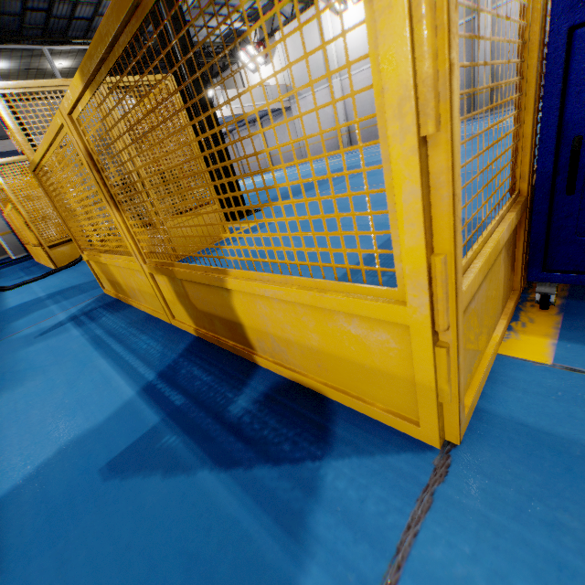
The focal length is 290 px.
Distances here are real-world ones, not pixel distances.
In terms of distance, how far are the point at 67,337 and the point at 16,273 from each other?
738 centimetres

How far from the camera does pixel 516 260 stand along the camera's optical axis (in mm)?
1373

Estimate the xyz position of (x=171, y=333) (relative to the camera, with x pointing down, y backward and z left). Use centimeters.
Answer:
(30, -216, 90)

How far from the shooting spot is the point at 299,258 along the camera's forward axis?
9.50 ft

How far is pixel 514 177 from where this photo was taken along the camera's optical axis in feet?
4.05

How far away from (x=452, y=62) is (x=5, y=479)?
2132 millimetres

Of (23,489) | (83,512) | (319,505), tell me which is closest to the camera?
(319,505)

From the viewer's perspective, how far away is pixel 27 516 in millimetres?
1100

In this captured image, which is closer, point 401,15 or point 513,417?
point 401,15

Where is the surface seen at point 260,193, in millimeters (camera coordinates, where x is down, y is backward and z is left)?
(-3290, -9703, 1076)

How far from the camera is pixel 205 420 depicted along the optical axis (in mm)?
1295

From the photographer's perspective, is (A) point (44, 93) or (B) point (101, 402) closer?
(B) point (101, 402)

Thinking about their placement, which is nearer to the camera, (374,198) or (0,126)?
(374,198)

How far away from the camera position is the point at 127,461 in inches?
47.6

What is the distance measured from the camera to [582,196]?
1090 millimetres

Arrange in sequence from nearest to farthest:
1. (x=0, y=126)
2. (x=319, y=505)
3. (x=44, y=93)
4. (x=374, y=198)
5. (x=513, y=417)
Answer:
(x=319, y=505) < (x=513, y=417) < (x=374, y=198) < (x=0, y=126) < (x=44, y=93)

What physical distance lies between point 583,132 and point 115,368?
101 inches

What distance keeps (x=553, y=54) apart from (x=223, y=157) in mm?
5566

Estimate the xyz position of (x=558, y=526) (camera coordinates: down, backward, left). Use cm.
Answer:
(56, -70, -63)

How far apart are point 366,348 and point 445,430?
355 mm

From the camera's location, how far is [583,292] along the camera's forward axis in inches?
54.5

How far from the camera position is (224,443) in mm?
1159

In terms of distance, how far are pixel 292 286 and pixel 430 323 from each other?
48 centimetres
